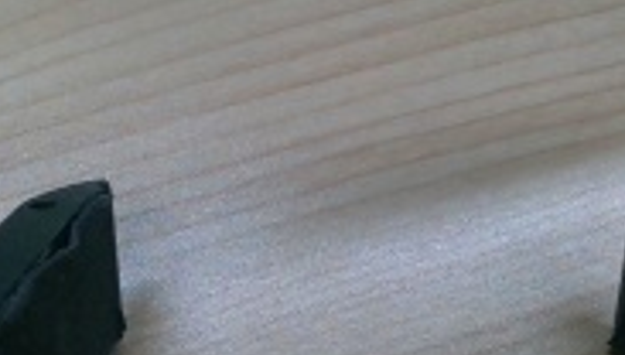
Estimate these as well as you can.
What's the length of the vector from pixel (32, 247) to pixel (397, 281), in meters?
0.055 m.

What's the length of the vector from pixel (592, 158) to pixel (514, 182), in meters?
0.014 m.

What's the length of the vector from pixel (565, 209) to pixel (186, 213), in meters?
0.059 m.

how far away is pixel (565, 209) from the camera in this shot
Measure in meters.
0.117 m.

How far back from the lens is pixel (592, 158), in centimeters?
12.1 cm.

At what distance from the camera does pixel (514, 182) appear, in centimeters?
11.9 cm.

